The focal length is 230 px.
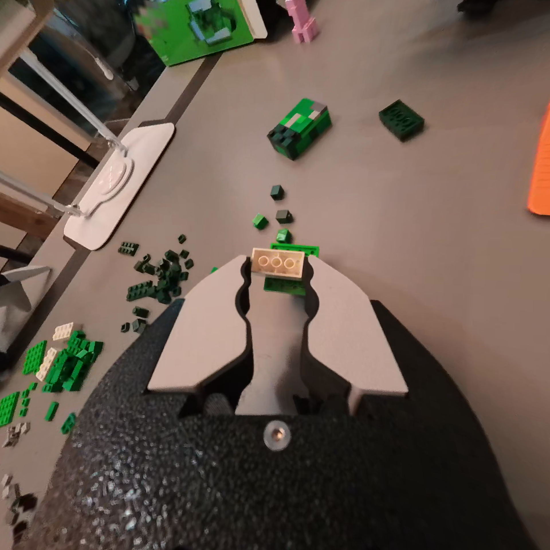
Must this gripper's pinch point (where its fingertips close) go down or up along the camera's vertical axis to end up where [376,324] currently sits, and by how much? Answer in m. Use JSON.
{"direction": "down", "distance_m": 0.027}

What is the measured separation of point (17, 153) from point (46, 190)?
0.410m

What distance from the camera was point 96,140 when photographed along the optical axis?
9.382ft

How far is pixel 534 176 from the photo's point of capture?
0.120m

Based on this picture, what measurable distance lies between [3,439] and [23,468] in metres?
0.066

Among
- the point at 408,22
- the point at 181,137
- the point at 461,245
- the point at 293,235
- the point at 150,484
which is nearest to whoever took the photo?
the point at 150,484

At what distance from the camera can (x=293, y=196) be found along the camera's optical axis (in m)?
0.197

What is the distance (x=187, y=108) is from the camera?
361mm

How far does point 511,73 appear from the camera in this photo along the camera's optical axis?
151 mm

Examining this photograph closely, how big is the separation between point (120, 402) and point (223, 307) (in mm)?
41

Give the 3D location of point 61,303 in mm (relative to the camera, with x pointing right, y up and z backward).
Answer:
(-288, -38, -310)

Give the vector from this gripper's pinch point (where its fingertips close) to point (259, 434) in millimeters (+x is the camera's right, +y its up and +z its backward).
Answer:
(-4, -44, 94)

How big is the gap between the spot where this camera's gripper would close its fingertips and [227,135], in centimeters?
21.7

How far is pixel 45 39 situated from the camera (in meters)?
2.432

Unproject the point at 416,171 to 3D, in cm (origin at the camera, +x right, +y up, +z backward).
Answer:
(9.6, 7.0, -15.6)

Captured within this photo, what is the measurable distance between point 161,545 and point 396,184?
191mm

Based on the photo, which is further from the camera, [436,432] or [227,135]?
[227,135]

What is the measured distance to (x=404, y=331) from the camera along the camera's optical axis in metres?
0.080

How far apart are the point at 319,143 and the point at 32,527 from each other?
9.67 inches

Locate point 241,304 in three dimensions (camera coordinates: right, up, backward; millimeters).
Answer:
(-14, -13, -100)

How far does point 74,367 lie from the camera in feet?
0.754

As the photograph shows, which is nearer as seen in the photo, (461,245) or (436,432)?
(436,432)

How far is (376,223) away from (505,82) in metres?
0.123

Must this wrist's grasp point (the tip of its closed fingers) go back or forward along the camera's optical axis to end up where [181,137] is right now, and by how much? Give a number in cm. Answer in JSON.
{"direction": "forward", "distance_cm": 18.8}

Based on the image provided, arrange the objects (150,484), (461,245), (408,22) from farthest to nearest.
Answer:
(408,22) > (461,245) > (150,484)

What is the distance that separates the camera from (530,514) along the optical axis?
8.6 centimetres

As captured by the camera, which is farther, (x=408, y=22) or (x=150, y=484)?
(x=408, y=22)
